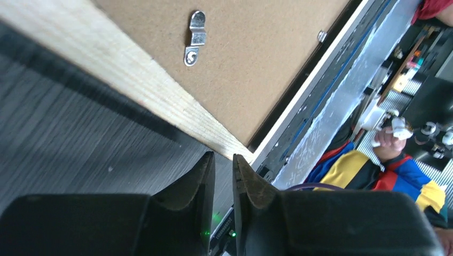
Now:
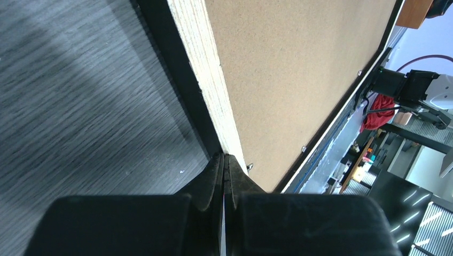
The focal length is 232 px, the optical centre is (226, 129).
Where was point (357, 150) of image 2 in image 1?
[400, 57]
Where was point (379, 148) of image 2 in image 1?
[428, 50]
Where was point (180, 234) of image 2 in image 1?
on the gripper
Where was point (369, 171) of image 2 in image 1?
[413, 79]
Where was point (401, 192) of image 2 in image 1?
[450, 98]
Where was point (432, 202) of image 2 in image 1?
out of view
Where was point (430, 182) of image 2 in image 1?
out of view
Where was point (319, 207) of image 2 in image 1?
on the gripper
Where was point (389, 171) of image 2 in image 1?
[437, 76]
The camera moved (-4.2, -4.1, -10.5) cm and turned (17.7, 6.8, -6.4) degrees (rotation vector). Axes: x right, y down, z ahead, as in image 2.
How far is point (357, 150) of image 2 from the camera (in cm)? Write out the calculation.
Match in image 1: (400, 57)
Lens distortion: small
Corrected for the turn = (400, 57) rotated by (-17.7, -6.8, 6.4) degrees = (358, 149)
Disparity in x = 358 - 357 = 1 px, too small to triangulate
Depth ≈ 310.8 cm
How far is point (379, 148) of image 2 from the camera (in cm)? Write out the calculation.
Match in image 1: (428, 50)
Lens distortion: small
Corrected for the turn = (428, 50) rotated by (-17.7, -6.8, 6.4) degrees = (380, 146)
Disparity in y = 146 - 148 = -2 px, too small to triangulate
Depth ≈ 378.6 cm
